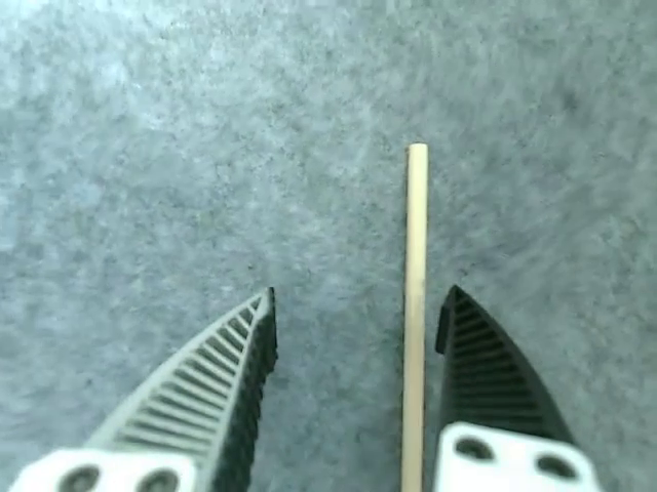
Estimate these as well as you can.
(1) Estimate the distance that separates the spot at pixel (x=285, y=188) and the lone chopstick located at (x=416, y=267).
[A] 5 centimeters
[B] 3 centimeters
Solution: [A] 5 centimeters
(2) I'd like to know the distance between the spot at pixel (x=146, y=92) and the spot at pixel (x=575, y=88).
[A] 27 centimeters
[B] 13 centimeters
[C] 55 centimeters
[D] 6 centimeters
Solution: [B] 13 centimeters
(3) Less than 5.8 centimeters from the camera: is that where the lone chopstick located at (x=416, y=267) is?
[A] Yes
[B] No
Solution: [B] No
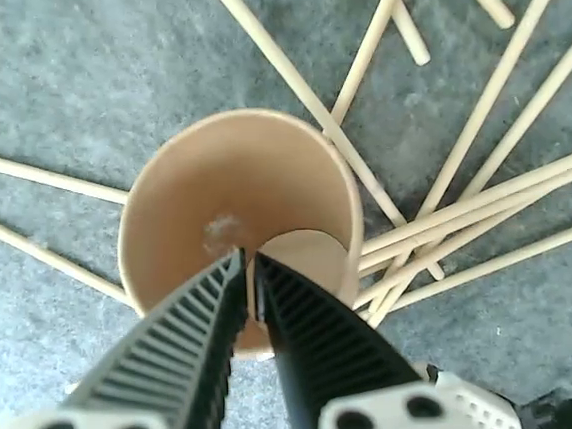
(4) Estimate the distance that separates the spot at pixel (x=130, y=351) and the spot at pixel (x=480, y=411).
[A] 34 centimeters
[B] 22 centimeters
Solution: [B] 22 centimeters
(5) I'd like to know the distance between the spot at pixel (x=397, y=419) and the spot at pixel (x=527, y=150).
[A] 25 centimeters
[B] 15 centimeters
Solution: [B] 15 centimeters
(6) Less than 30 centimeters from the camera: is that where the spot at pixel (x=35, y=353) is?
[A] Yes
[B] No
Solution: [A] Yes
